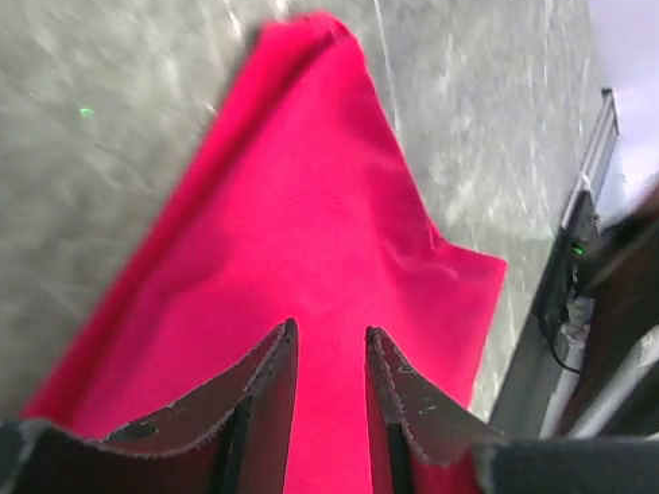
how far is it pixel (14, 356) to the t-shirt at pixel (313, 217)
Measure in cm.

roughly 13 cm

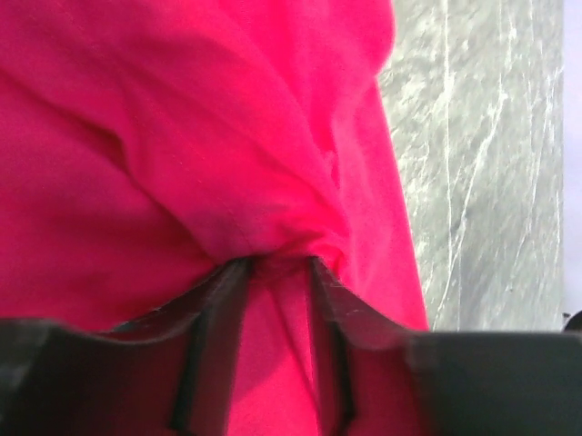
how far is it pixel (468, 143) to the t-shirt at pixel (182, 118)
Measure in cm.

roughly 27 cm

